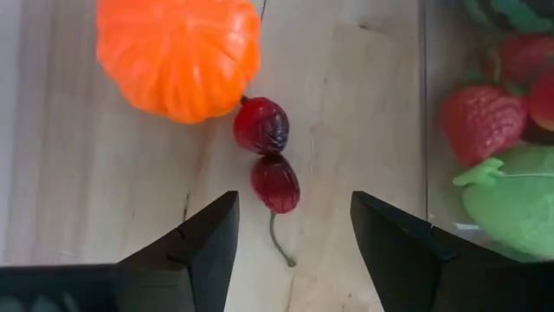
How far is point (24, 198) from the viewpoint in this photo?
0.104 meters

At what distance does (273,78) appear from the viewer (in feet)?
0.400

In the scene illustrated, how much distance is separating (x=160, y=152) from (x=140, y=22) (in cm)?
5.2

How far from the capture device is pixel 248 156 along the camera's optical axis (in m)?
0.122

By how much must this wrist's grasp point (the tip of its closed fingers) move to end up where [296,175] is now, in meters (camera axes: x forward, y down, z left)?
(0.019, -0.009, 0.001)

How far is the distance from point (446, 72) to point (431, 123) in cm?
2.7

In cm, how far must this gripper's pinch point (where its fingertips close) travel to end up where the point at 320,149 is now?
3.2

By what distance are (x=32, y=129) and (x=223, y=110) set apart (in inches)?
2.82

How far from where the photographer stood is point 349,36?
0.128 meters

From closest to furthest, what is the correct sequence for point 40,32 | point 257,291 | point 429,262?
point 429,262 < point 40,32 < point 257,291

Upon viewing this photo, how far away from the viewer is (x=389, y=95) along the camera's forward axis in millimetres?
136

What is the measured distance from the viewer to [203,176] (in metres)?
0.119

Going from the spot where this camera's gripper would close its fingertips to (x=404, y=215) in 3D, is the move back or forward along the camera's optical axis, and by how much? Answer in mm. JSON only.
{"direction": "back", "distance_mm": 25}

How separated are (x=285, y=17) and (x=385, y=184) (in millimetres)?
91

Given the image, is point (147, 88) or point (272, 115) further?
point (272, 115)

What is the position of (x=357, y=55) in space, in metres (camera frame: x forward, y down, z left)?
(0.130, -0.046, -0.038)

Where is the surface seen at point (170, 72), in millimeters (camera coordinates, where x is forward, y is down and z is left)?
(81, -24, 30)

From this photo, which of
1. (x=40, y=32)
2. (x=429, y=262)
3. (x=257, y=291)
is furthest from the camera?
(x=257, y=291)

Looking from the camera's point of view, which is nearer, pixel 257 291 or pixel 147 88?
pixel 147 88

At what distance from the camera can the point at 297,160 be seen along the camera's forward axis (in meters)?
0.128

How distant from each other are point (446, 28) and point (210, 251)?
0.493ft

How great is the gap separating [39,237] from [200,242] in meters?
0.084

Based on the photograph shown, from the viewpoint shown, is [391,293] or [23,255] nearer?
[391,293]

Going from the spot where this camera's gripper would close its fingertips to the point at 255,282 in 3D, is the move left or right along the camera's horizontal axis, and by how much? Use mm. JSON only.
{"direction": "left", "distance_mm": 20}

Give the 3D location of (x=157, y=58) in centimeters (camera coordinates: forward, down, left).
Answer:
(7.9, -2.7, 3.3)

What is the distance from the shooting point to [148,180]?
4.48 inches

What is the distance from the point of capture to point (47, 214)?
0.106m
